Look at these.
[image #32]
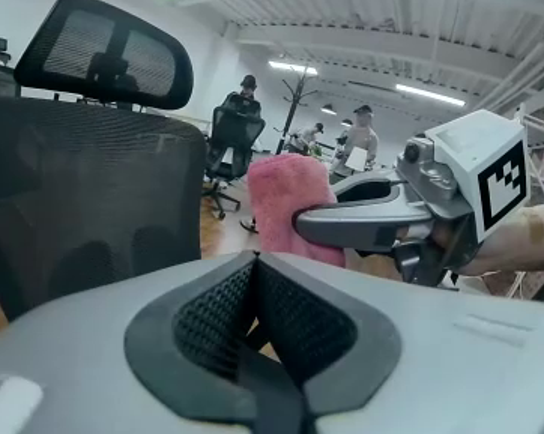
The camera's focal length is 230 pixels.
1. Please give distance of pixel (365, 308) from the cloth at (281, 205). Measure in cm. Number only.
12.1
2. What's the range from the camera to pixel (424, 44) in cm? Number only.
216.4
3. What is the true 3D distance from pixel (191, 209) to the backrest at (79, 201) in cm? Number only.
25.0
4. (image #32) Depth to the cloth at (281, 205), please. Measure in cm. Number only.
18.7
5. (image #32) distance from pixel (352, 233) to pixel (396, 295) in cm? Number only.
9.9
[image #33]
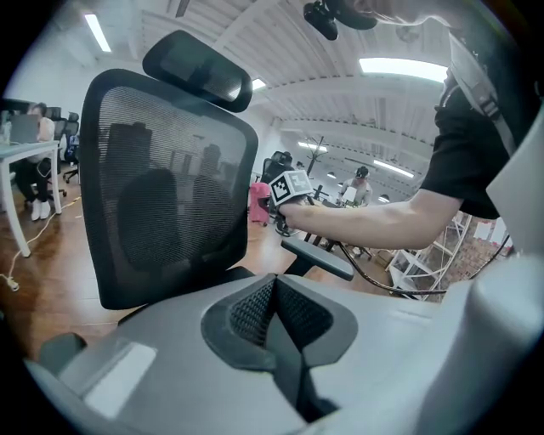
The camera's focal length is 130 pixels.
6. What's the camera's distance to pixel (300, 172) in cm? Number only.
30.9
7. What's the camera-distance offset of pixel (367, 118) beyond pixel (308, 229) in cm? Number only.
176.8
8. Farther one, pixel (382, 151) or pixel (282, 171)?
pixel (382, 151)
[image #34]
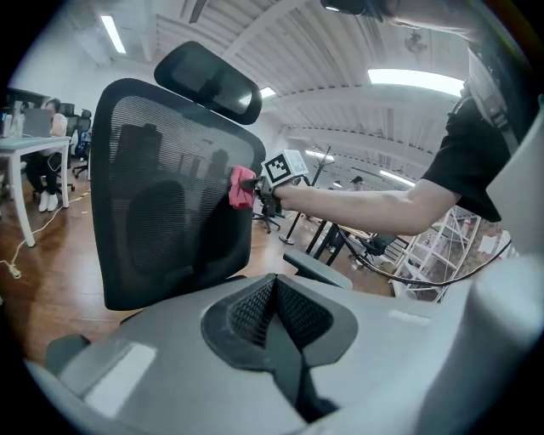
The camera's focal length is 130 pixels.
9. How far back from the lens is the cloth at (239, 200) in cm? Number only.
36.3
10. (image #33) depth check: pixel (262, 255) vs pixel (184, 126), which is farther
pixel (262, 255)
